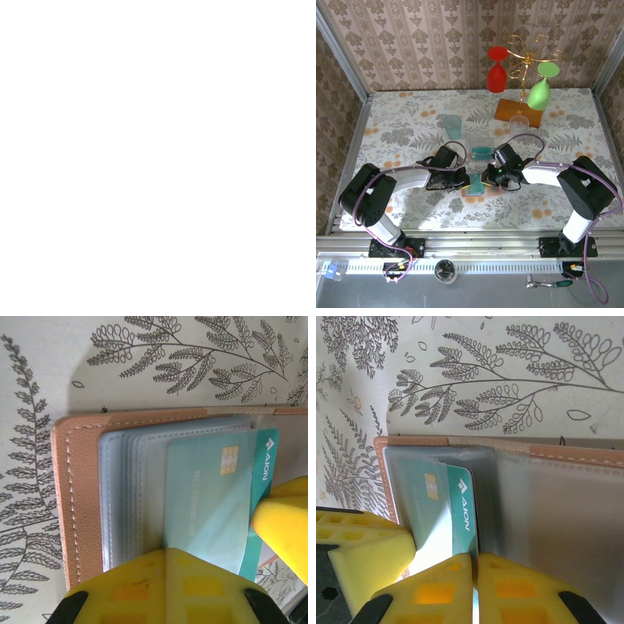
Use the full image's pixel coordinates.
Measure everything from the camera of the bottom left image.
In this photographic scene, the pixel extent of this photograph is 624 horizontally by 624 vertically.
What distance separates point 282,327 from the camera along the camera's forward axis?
11.4 centimetres

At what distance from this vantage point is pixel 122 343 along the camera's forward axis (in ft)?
0.235

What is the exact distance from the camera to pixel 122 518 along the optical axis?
0.263 feet

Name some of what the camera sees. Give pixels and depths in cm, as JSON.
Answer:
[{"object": "teal card", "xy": [210, 502], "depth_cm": 9.7}, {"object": "card holder", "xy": [82, 508], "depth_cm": 7.4}]

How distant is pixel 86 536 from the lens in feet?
0.256

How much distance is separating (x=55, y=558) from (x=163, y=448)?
0.049 metres

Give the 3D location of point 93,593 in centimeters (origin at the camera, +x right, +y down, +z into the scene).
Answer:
(-1.5, 3.1, 6.3)

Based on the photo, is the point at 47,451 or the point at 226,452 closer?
the point at 47,451

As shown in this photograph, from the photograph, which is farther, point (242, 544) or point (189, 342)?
point (242, 544)

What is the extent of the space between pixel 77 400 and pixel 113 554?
5.0cm

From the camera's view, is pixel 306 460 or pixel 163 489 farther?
pixel 306 460

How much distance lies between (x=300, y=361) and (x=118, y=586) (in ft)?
0.472

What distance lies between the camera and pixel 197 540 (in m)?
0.100

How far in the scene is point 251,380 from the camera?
0.113m

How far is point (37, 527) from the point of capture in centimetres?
7.4

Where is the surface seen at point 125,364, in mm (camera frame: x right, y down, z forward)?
(-8, -31, 74)

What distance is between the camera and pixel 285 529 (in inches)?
3.94

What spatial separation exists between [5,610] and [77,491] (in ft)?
0.145
